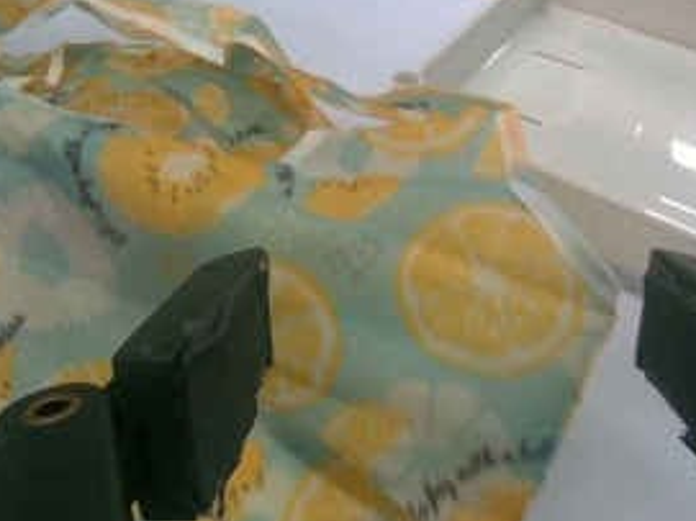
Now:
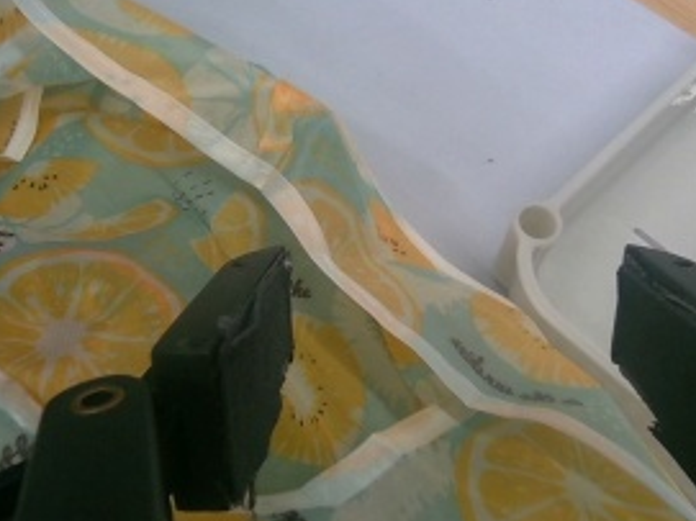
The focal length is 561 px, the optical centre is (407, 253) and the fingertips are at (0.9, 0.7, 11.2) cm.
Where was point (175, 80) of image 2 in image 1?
[157, 12]
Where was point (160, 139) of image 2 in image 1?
[150, 64]
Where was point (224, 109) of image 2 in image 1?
[191, 23]
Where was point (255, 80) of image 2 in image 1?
[207, 7]
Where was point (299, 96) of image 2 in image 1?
[237, 11]
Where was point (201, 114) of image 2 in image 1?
[177, 27]
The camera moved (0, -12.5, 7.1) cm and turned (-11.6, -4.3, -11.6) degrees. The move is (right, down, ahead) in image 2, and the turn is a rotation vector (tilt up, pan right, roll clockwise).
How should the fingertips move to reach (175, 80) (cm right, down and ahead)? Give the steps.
In image 1: (157, 12)
Lens distortion: small
Corrected for the turn = (157, 12) rotated by (11.6, 4.3, 11.6) degrees = (248, -175)
Shift in y = -175 - 80 = -255 px
Pixels from centre = -175 - 253 = -428 px
Depth = (focal length * move down - pixels from centre * move ahead) / shift = (561 * (-12.5) - (-428) * 7.1) / (-255) = (-7012.5 - (-3038.8)) / (-255) = -3973.7 / (-255) = 15.6 cm
Right of the camera = (x - centre x) * depth / focal length = (175 - 407) * 15.6 / 561 = -6.5 cm
Down from the camera = (y - centre y) * depth / focal length = (80 - 253) * 15.6 / 561 = -4.8 cm
From the fingertips = (right, down, depth) - fingertips = (-6.5, -4.8, 15.6) - (0.9, 0.7, 11.2) = (-7.4, -5.5, 4.4) cm
Between the fingers? no
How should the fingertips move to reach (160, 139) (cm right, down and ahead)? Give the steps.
In image 1: (150, 64)
Lens distortion: small
Corrected for the turn = (150, 64) rotated by (11.6, 4.3, 11.6) degrees = (233, -114)
Shift in y = -114 - 139 = -253 px
Pixels from centre = -114 - 253 = -367 px
Depth = (focal length * move down - pixels from centre * move ahead) / shift = (561 * (-12.5) - (-367) * 7.1) / (-253) = (-7012.5 - (-2605.7)) / (-253) = -4406.8 / (-253) = 17.4 cm
Right of the camera = (x - centre x) * depth / focal length = (160 - 407) * 17.4 / 561 = -7.7 cm
Down from the camera = (y - centre y) * depth / focal length = (139 - 253) * 17.4 / 561 = -3.5 cm
From the fingertips = (right, down, depth) - fingertips = (-7.7, -3.5, 17.4) - (0.9, 0.7, 11.2) = (-8.6, -4.2, 6.2) cm
Between the fingers? no
